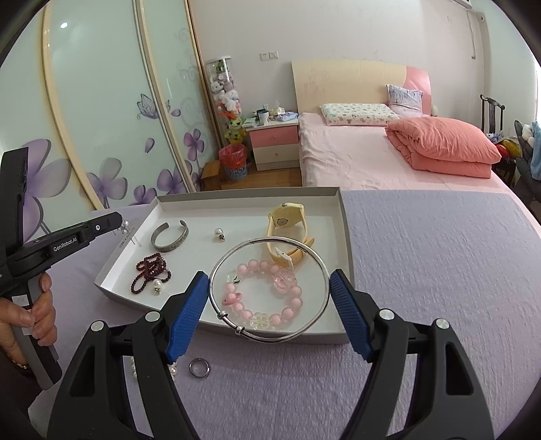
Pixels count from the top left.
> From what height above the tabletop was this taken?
19.6 cm
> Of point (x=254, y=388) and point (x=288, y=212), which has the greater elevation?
point (x=288, y=212)
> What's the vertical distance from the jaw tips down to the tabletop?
8.6 cm
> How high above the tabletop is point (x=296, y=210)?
3.3 cm
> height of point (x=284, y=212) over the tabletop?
3.2 cm
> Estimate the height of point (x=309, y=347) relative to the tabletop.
0.0 cm
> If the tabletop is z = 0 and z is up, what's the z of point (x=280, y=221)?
1.9 cm
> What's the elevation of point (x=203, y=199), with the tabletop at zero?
2.0 cm
